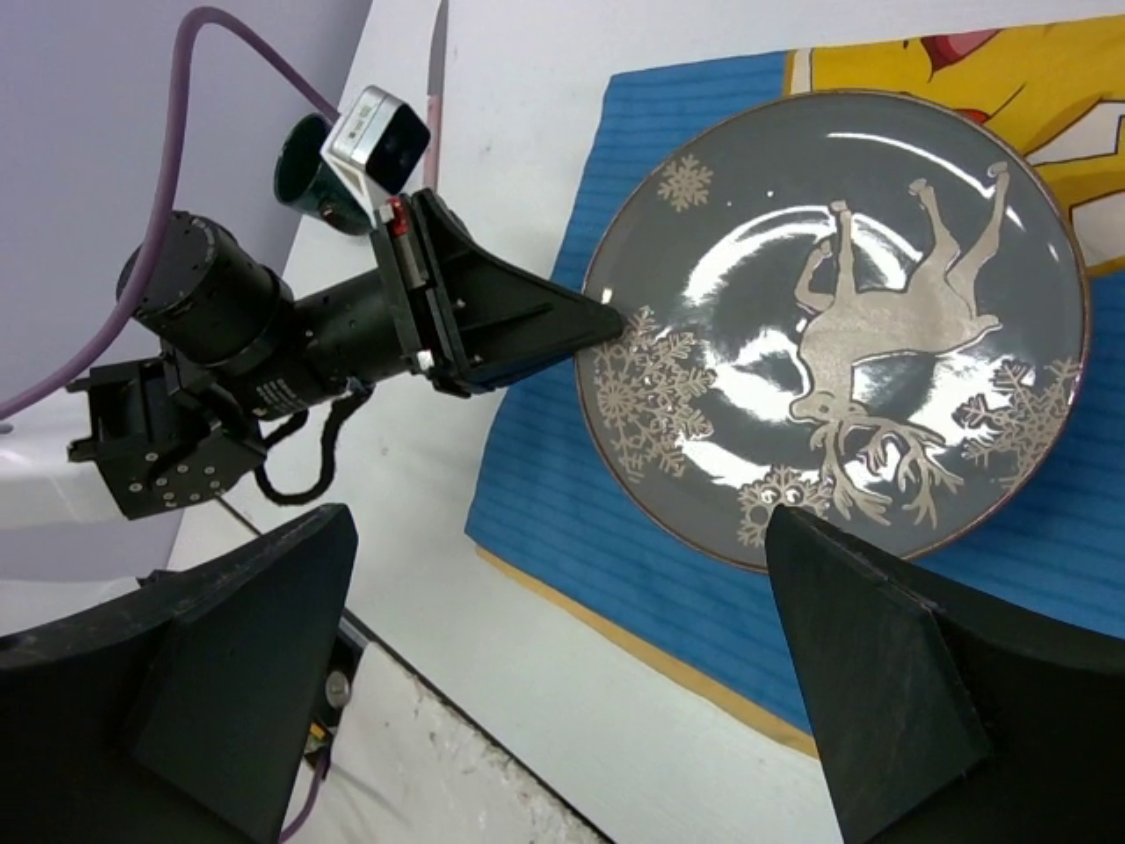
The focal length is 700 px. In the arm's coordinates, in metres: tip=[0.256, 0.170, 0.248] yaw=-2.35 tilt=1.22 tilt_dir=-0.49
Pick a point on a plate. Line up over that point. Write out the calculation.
Plate: pixel (844, 317)
Where the gripper would land: (877, 565)
Offset right in the image ≈ 0.018 m, ignoring height (the point only appears left of the landing spot because of the viewpoint)
Offset up in the image ≈ 0.100 m
Image right, in the arm's axes = (cos(yaw), sin(yaw)) = (cos(-2.35), sin(-2.35)) = (-0.703, -0.711)
Image up, in the arm's axes = (-sin(yaw), cos(yaw)) = (0.711, -0.703)
Move = offset right * image right + offset up * image up = 0.018 * (-0.703, -0.711) + 0.100 * (0.711, -0.703) = (0.058, -0.083) m
Target = tip + move = (0.256, 0.170) + (0.058, -0.083) = (0.314, 0.087) m
Distance to move = sqrt(0.058^2 + (-0.083)^2) = 0.101 m
Lined up before moving (within 0.02 m)? 0.101 >= 0.02, so no
